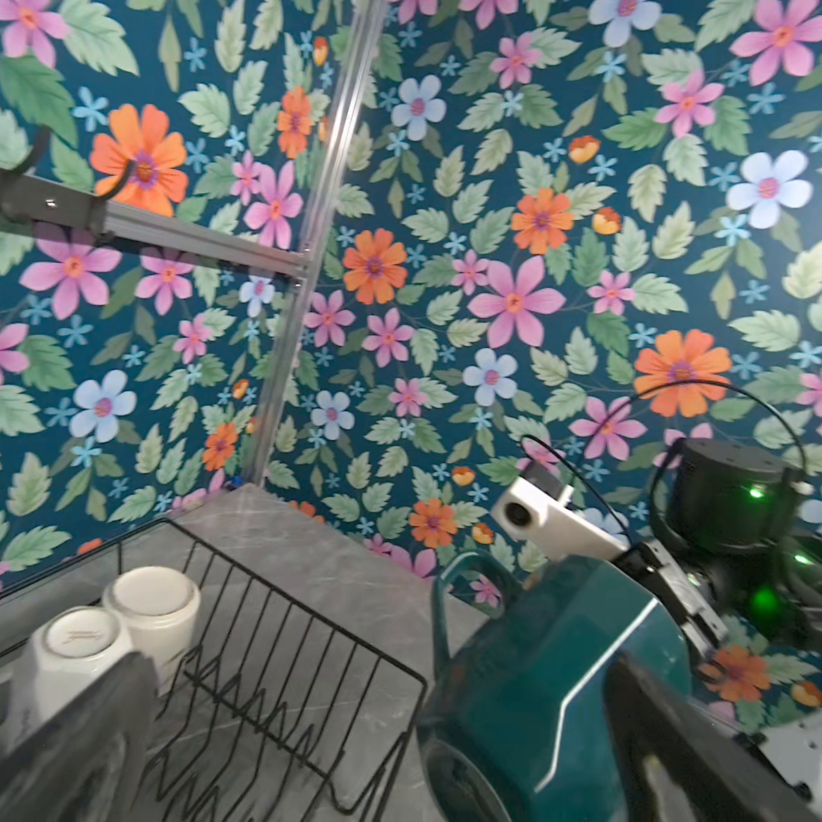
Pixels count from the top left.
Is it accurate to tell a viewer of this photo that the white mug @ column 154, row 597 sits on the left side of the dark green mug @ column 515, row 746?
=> yes
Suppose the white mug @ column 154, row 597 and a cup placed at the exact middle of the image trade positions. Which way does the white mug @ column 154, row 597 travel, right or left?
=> right
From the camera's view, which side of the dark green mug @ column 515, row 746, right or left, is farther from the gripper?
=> right
